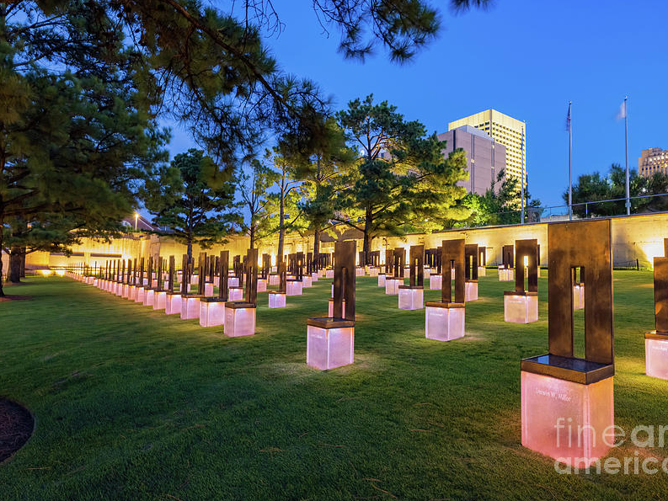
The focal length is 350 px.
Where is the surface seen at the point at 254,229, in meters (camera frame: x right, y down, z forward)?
(-7.02, -1.87, 30.63)

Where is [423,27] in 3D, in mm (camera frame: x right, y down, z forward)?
(895, -2245, 3507)

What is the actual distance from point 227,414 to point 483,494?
1910 millimetres

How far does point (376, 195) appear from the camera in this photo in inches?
791

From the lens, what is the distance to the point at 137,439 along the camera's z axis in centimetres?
245

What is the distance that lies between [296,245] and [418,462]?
123 ft

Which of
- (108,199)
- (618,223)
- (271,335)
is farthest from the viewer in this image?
(618,223)

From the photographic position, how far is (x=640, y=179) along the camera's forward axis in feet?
91.1

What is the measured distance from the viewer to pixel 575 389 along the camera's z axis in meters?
2.06

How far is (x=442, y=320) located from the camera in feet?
16.8

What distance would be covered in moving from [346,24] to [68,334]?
6716 mm

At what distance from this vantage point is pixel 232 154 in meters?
4.66

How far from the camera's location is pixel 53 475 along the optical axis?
204cm

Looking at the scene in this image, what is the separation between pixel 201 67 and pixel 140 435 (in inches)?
147

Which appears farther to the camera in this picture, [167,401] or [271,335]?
[271,335]

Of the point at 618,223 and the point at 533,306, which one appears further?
the point at 618,223

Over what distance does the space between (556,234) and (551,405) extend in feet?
3.90

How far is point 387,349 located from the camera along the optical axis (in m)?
4.68

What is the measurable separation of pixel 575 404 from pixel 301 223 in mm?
26275

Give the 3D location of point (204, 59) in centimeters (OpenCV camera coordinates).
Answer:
(-147, -217, 392)

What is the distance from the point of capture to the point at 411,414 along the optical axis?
269 cm

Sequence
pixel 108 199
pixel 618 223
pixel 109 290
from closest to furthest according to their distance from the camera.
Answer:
pixel 108 199
pixel 109 290
pixel 618 223
